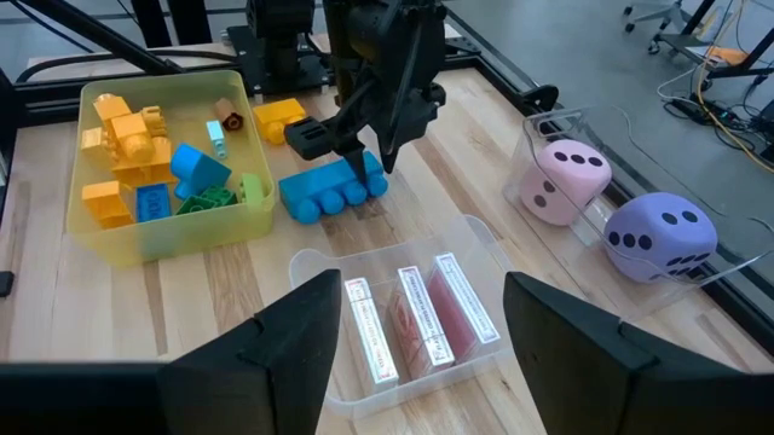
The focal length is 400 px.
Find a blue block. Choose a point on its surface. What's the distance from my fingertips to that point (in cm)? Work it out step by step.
Where the fingertips would meet: pixel (425, 286), depth ≈ 10.9 cm
Blue block: pixel (318, 191), depth ≈ 46.0 cm
Ahead = object depth - fingertip depth = 46.0 - 10.9 = 35.1 cm
Right of the fingertips ≈ -9.0 cm
Down from the fingertips ≈ -5.2 cm
Straight-line distance = sqrt(ahead^2 + right^2 + down^2) = sqrt(35.1^2 + (-9.0)^2 + (-5.2)^2) = 36.6 cm
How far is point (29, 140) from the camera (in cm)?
49.8
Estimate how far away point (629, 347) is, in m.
0.064
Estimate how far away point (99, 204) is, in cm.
38.2
